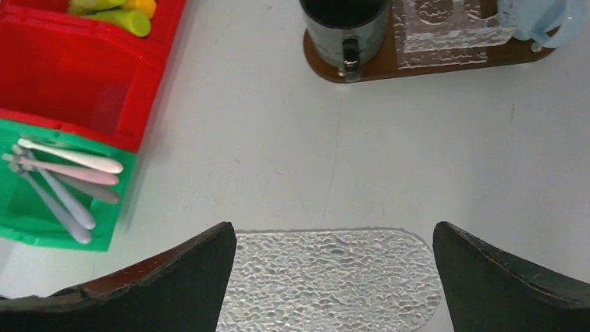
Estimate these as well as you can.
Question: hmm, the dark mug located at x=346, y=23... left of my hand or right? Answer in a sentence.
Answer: To grasp the dark mug located at x=346, y=23, the jaws have to slide right.

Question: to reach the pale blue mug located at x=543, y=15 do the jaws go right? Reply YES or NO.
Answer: YES.

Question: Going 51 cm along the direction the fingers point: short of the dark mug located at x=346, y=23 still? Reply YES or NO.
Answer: NO.

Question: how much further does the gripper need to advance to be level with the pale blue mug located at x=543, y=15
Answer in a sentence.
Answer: The gripper's remaining advance to be level with the pale blue mug located at x=543, y=15 is 24.9 cm.

